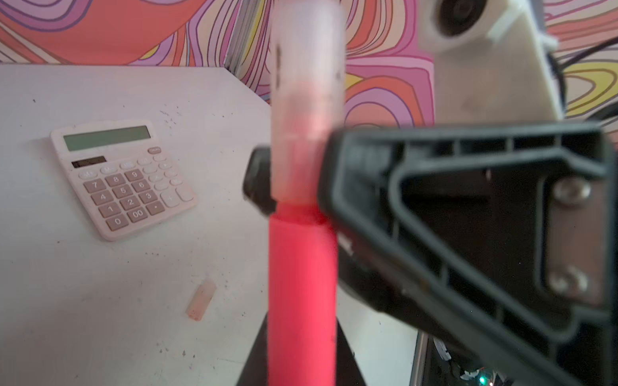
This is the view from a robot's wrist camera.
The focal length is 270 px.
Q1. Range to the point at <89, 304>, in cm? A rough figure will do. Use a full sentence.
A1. The point at <89, 304> has a depth from the camera of 24 centimetres.

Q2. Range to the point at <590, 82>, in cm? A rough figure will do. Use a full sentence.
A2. The point at <590, 82> has a depth from the camera of 47 centimetres.

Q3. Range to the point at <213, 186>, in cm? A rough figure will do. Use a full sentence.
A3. The point at <213, 186> has a depth from the camera of 41 centimetres.

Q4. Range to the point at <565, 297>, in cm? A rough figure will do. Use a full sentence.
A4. The point at <565, 297> has a depth from the camera of 7 centimetres.

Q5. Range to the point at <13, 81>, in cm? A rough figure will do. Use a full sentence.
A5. The point at <13, 81> has a depth from the camera of 36 centimetres.

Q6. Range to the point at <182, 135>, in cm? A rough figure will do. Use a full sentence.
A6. The point at <182, 135> has a depth from the camera of 46 centimetres.

